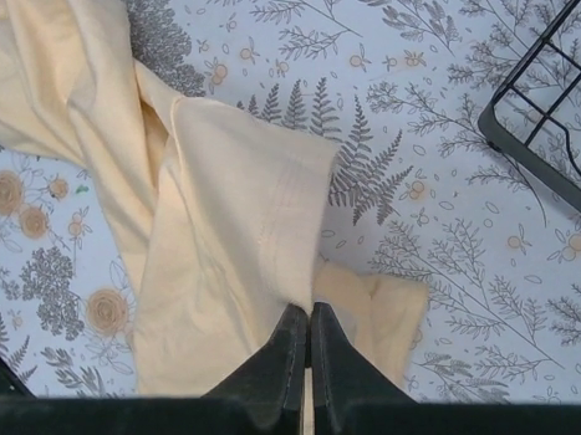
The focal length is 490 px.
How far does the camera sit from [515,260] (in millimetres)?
337

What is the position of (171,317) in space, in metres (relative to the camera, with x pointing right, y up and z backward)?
(-0.085, -0.071, -0.348)

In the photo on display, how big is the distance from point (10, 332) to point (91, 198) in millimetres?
146

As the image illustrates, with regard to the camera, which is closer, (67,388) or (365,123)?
(365,123)

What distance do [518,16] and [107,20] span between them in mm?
297

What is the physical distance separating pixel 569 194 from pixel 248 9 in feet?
0.903

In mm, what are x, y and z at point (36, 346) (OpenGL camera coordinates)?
(-226, -115, -437)

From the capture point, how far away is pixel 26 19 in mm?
396

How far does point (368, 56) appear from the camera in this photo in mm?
372

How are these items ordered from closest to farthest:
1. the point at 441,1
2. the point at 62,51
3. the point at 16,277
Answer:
the point at 441,1, the point at 62,51, the point at 16,277

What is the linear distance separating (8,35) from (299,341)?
0.427 meters

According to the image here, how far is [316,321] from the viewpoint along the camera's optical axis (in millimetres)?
123

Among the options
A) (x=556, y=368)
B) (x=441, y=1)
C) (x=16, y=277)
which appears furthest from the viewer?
(x=16, y=277)

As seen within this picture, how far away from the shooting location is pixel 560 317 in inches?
12.88

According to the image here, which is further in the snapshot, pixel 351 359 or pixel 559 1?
pixel 559 1

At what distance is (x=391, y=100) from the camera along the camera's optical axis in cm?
36.6

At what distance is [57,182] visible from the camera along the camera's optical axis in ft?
1.437

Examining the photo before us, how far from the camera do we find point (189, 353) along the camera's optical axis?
13.67 inches

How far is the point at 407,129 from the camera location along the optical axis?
36.2cm

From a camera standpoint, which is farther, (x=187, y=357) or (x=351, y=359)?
(x=187, y=357)

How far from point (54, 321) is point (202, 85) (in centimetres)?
24.2

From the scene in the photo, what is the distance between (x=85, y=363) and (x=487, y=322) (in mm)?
334

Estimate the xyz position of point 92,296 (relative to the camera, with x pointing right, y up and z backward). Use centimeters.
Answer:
(-17.0, -6.8, -42.4)
